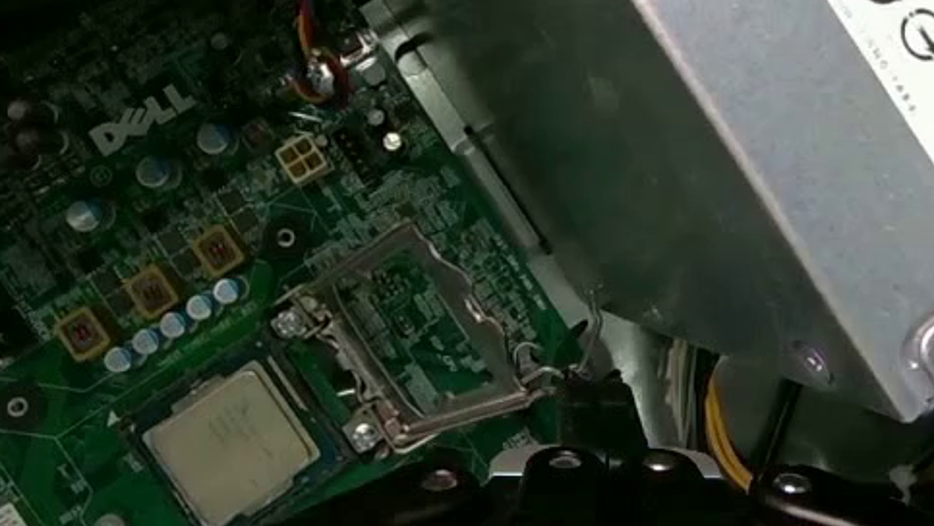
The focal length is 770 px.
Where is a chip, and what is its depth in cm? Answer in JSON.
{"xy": [219, 250], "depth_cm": 19.4}
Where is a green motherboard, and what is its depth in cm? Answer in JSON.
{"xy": [180, 236], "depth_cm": 19.9}
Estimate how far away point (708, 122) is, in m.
0.08
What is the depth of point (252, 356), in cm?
19.7
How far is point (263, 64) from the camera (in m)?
0.21
